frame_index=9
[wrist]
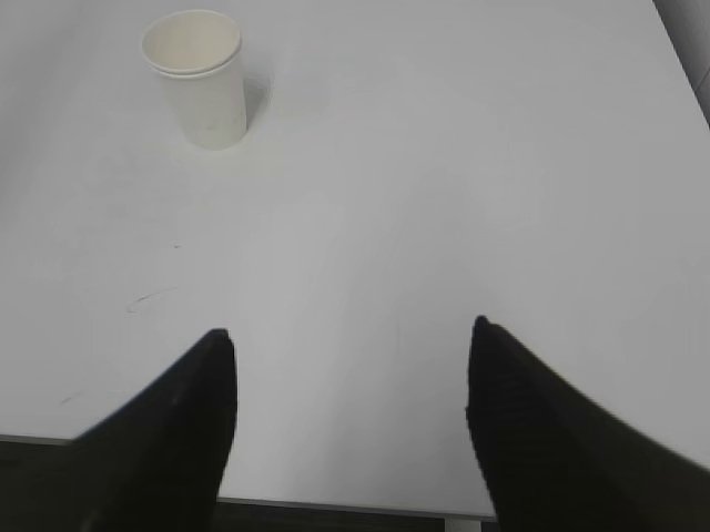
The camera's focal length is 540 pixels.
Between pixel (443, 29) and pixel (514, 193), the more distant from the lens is pixel (443, 29).
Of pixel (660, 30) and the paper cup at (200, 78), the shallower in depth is the paper cup at (200, 78).
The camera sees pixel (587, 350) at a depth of 36 cm.
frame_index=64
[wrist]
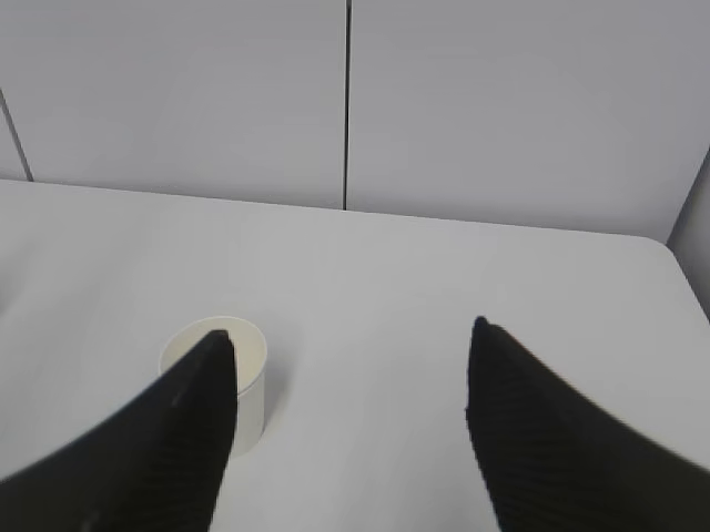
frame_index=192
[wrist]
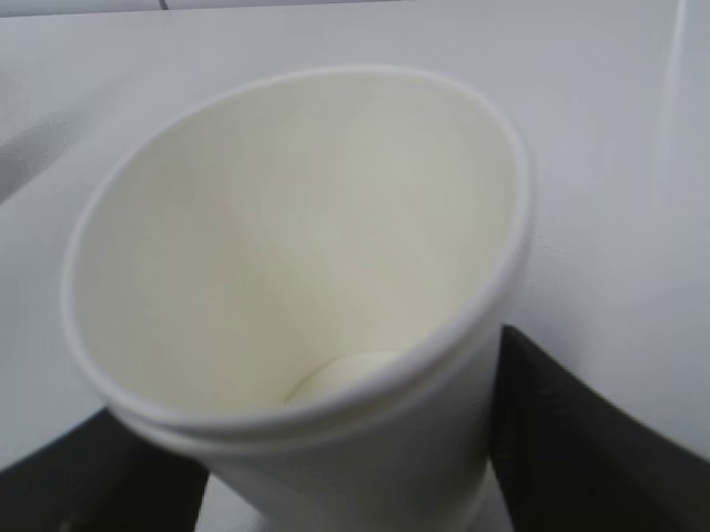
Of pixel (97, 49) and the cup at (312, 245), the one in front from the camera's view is the cup at (312, 245).
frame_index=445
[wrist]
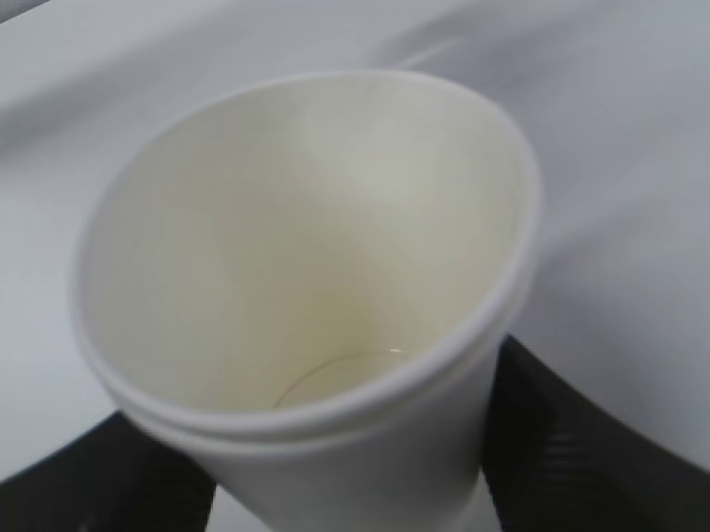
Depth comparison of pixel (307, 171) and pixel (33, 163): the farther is pixel (33, 163).
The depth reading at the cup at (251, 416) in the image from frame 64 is 38 cm.
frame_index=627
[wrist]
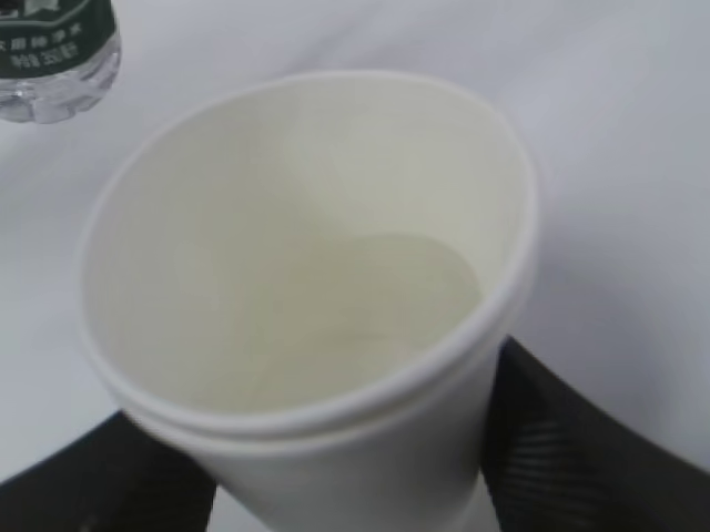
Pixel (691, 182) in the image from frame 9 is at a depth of 44 cm.
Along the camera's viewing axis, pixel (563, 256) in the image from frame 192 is 18 cm out.
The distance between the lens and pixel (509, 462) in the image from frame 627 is 10 cm.
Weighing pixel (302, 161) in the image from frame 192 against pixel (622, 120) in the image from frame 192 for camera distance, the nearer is pixel (302, 161) in the image from frame 192.
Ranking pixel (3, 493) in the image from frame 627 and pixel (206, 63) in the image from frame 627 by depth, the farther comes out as pixel (206, 63) in the image from frame 627.
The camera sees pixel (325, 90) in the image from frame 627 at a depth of 11 cm.
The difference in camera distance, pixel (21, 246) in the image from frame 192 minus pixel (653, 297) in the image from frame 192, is 9 cm.
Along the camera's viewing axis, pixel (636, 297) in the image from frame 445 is 17 cm out.
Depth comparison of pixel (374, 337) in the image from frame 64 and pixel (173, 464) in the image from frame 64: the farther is pixel (374, 337) in the image from frame 64.
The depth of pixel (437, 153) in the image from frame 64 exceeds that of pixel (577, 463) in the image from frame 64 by 55 cm.
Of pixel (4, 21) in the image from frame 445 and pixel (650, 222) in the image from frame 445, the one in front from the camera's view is pixel (650, 222) in the image from frame 445.
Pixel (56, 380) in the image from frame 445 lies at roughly 22 cm from the camera.
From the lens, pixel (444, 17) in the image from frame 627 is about 32 cm away.
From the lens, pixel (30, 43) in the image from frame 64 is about 59 cm away.
